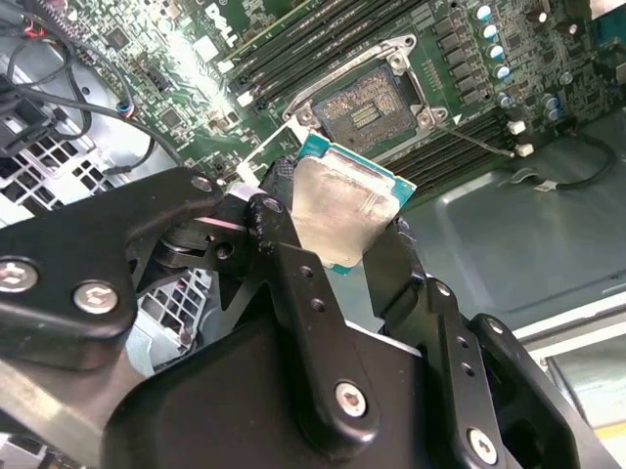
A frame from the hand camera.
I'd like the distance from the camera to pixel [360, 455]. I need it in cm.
6.1 cm
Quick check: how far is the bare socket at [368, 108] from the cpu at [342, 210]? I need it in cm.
15.3 cm
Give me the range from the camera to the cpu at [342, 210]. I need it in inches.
5.7 in
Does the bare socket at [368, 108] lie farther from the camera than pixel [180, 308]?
Nope
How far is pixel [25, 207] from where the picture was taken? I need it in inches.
9.7 in
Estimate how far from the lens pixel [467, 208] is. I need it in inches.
11.6 in
